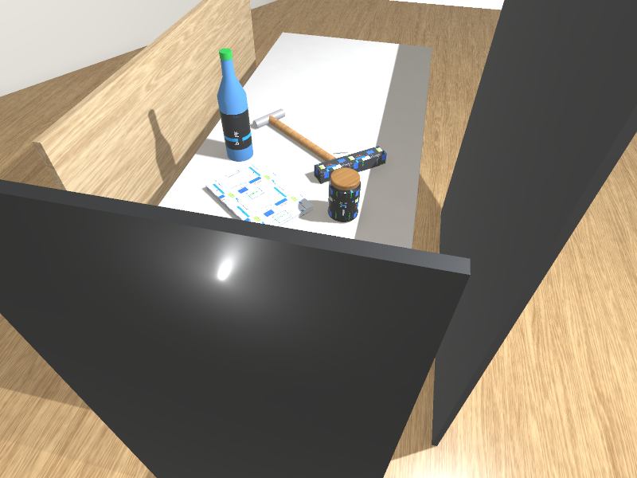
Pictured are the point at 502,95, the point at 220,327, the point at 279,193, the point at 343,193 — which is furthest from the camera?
the point at 502,95

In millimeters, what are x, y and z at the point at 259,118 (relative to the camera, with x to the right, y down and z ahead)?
(-186, -379, 1342)

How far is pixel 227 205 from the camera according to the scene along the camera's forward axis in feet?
3.542

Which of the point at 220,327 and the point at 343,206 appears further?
the point at 343,206

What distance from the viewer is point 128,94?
1.131m

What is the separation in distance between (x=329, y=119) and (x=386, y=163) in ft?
0.941

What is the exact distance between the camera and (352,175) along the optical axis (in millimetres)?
1001

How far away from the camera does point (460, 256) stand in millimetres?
1616

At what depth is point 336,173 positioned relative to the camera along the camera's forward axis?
100.6 centimetres

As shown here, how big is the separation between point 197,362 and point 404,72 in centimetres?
137.0

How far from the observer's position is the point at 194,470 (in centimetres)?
119.5

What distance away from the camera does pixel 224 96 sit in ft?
3.577

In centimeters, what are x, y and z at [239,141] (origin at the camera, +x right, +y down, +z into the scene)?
(-21.9, -27.0, 118.0)

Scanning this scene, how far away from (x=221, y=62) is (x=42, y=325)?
705 mm

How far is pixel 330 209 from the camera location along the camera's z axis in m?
1.047

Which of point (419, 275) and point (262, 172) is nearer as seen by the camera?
point (419, 275)

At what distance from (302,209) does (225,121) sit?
0.324 meters
